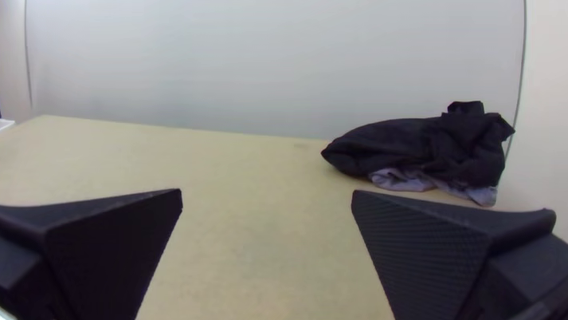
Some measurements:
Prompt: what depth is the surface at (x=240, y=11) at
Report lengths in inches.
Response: 23.3 inches from the camera.

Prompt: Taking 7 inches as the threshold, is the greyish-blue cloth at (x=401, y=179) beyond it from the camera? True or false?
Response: True

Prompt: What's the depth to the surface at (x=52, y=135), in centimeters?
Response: I'd say 52.0 centimeters.

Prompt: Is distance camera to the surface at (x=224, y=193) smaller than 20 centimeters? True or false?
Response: False

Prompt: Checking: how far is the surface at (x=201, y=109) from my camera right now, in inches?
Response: The camera is 28.0 inches from the surface at (x=201, y=109).

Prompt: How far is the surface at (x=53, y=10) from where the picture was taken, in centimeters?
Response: It's 65.4 centimeters away.

